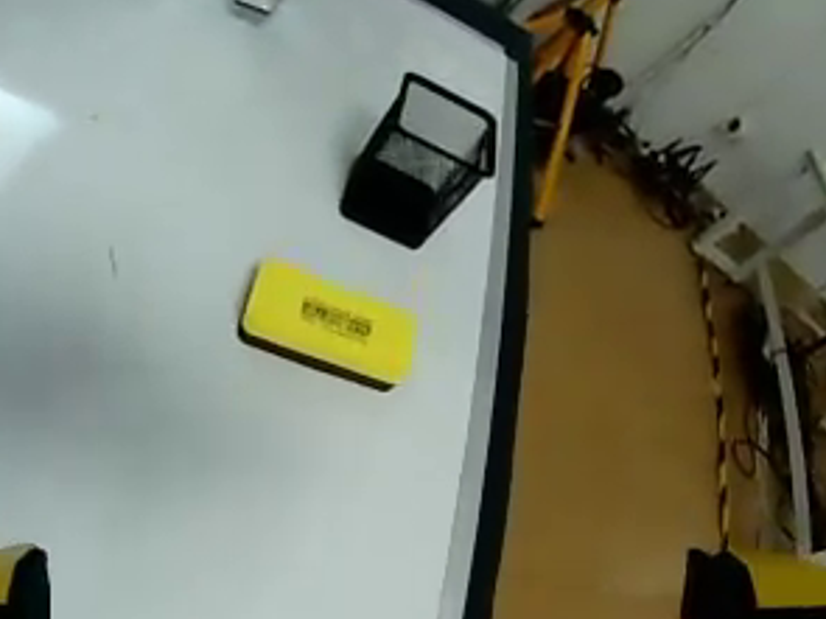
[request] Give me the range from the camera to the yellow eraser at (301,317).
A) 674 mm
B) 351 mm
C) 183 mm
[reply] B
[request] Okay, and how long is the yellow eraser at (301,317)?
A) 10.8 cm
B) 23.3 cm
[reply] A
